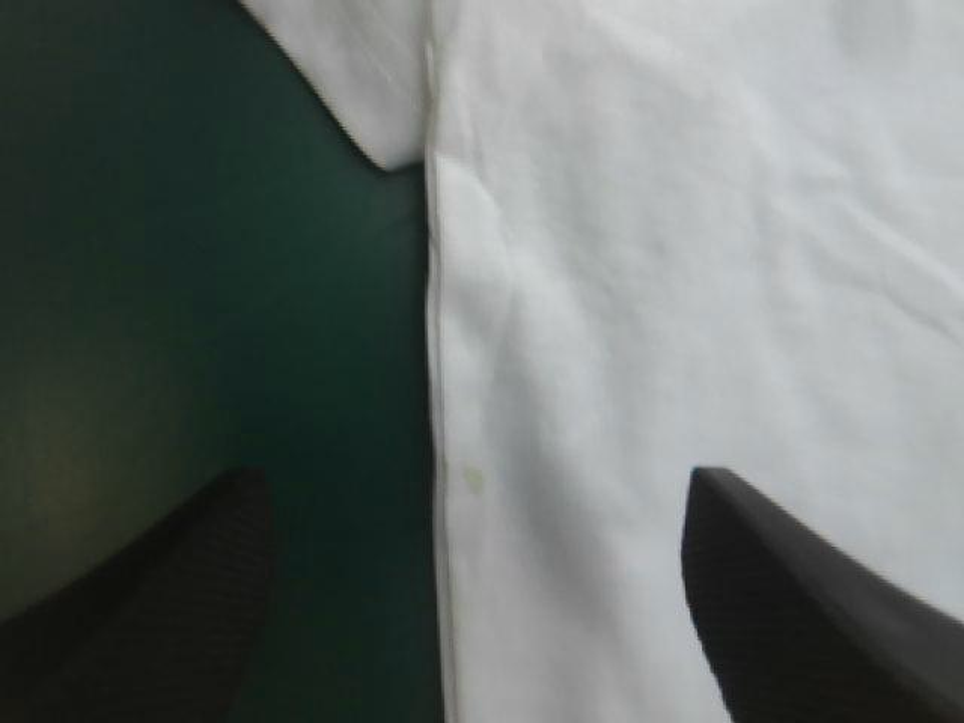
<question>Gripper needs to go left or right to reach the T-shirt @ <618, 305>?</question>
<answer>right</answer>
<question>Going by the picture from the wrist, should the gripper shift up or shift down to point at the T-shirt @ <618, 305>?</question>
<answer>up</answer>
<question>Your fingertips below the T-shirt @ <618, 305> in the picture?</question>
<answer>yes</answer>
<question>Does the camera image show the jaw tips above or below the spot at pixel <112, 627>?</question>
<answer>above</answer>
